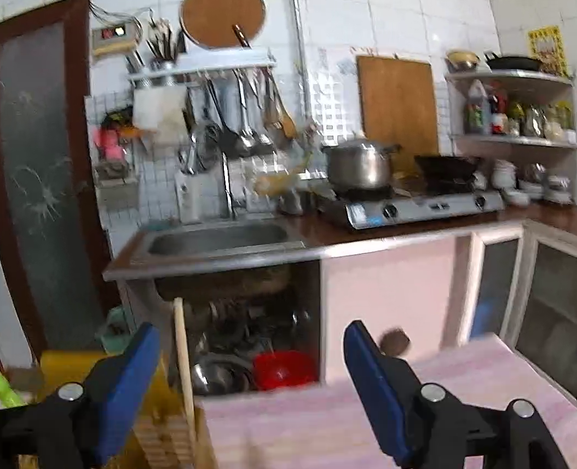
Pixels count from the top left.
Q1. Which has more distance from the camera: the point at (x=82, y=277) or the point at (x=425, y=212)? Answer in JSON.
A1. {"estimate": "point at (x=82, y=277)"}

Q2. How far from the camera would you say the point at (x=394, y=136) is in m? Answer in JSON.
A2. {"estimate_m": 1.52}

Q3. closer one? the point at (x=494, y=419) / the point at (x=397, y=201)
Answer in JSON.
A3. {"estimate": "point at (x=494, y=419)"}

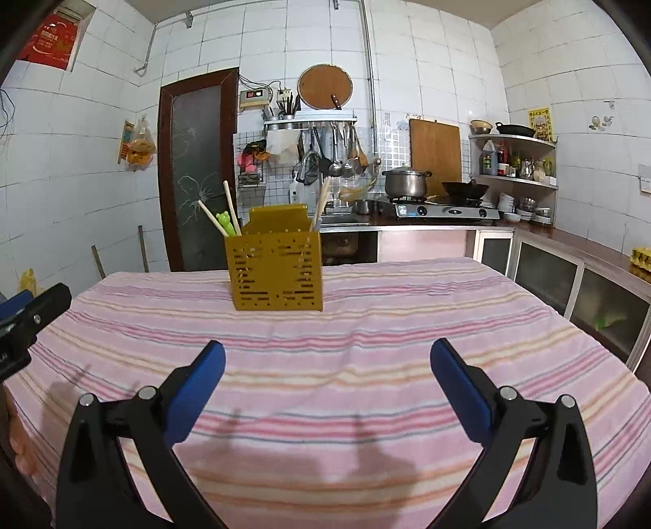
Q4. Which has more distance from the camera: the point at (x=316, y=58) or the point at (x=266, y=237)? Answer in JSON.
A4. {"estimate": "point at (x=316, y=58)"}

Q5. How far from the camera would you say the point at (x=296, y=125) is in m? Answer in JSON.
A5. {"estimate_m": 1.42}

